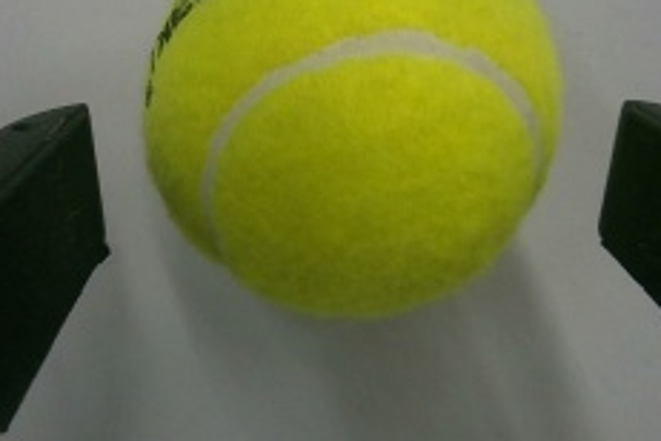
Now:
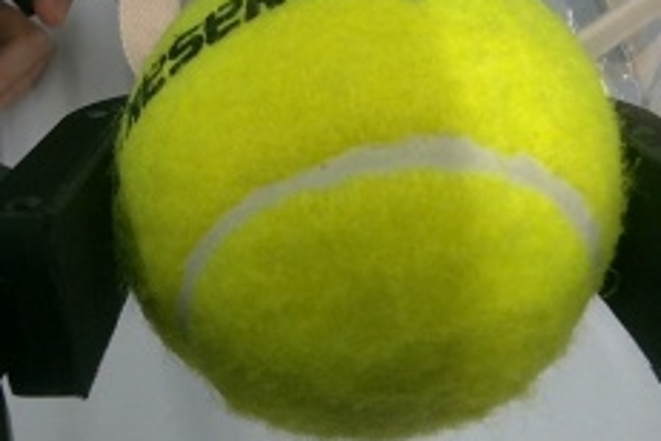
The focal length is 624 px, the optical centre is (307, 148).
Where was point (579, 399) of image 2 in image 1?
out of view
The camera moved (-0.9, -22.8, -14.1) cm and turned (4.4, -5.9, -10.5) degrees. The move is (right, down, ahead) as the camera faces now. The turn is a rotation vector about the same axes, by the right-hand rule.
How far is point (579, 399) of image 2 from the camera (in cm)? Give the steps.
Same point in image 1: out of view, so can't triangulate
Depth: about 30.5 cm
